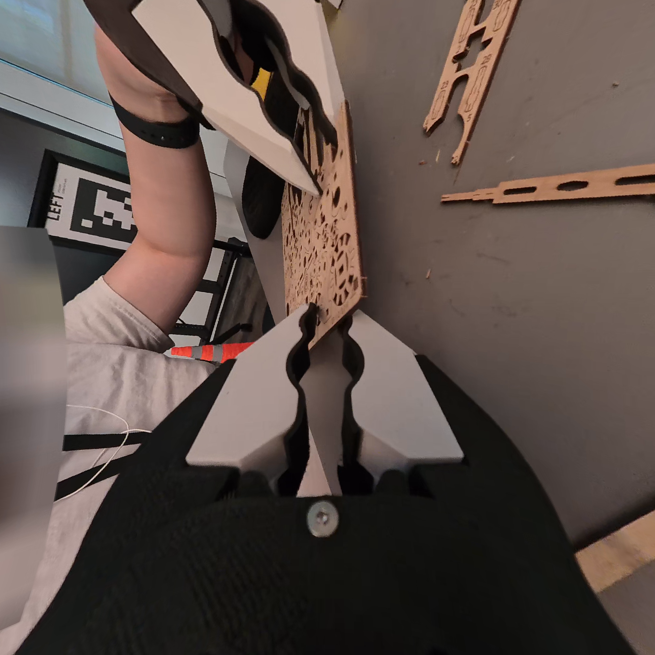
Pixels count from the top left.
- How far away from the viewer does the point at (525, 10) sit (mm)?
- 106 millimetres.
- What depth does the camera see the sheet seen at (329, 248) at (mm)?
- 134 millimetres.
- Measure how far the point at (520, 19) and the sheet seen at (329, 248) are from each other. Answer in mm.
- 114 millimetres.
